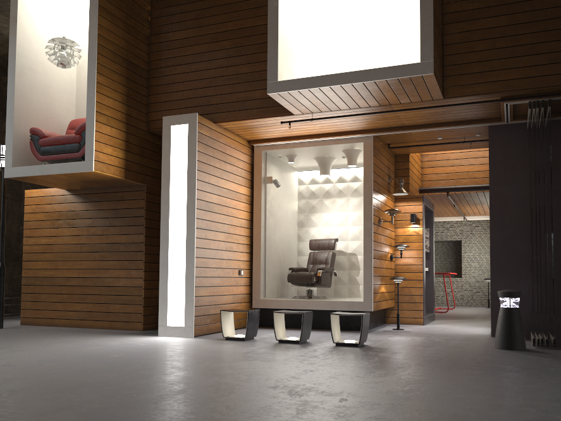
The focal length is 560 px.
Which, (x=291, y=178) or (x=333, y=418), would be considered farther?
(x=291, y=178)

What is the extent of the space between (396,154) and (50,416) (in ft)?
26.4

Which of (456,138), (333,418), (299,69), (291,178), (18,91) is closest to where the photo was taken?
(333,418)

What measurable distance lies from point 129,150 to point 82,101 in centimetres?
171

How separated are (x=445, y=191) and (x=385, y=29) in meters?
3.84

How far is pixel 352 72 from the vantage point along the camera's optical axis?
6.58m

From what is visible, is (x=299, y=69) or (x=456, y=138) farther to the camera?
(x=456, y=138)

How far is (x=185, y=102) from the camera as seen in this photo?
8556 mm

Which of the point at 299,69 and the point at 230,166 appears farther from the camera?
the point at 230,166

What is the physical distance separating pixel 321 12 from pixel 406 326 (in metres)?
5.28

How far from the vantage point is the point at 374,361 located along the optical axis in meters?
5.43

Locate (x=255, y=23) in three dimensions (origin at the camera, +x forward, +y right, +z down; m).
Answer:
(8.24, -0.35, -2.68)

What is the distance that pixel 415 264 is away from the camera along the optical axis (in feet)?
32.4

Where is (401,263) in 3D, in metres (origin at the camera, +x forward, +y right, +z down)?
(9.98, 2.18, 0.94)

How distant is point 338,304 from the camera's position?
338 inches

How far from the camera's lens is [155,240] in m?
8.83

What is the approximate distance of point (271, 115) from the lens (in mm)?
7967

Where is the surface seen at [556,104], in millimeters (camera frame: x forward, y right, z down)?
(7197, 3536, -1360)

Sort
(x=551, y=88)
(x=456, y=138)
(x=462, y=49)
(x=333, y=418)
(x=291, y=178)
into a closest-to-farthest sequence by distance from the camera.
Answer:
(x=333, y=418) < (x=551, y=88) < (x=462, y=49) < (x=456, y=138) < (x=291, y=178)

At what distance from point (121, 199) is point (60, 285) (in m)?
1.81

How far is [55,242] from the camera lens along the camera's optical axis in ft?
30.3

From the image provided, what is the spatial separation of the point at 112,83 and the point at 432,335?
579cm

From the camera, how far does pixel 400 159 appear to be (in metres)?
10.2
